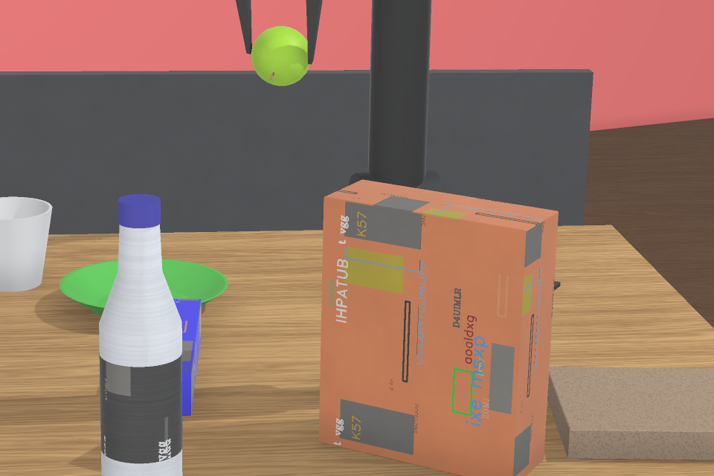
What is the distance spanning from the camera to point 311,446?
1458 millimetres

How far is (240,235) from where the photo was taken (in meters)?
2.018

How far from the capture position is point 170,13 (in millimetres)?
4909

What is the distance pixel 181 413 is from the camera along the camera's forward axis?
4.383 feet

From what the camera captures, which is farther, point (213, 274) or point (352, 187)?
point (213, 274)

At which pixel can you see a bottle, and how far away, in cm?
(140, 353), 129.6 cm

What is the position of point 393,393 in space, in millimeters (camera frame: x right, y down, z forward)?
(29, 122, 1421)

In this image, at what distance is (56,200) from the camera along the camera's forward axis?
7.060ft

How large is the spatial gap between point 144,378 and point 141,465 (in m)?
0.068

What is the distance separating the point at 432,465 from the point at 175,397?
0.223 metres

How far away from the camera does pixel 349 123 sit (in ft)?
7.142

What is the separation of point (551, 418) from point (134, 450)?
388mm

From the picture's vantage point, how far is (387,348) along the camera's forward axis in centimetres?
141.3

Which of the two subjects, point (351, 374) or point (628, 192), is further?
point (628, 192)

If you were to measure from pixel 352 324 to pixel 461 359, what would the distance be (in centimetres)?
9.6

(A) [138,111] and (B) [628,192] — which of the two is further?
(B) [628,192]

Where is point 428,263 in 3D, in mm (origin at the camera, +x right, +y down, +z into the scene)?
(54, 19, 1377)

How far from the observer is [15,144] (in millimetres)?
2125
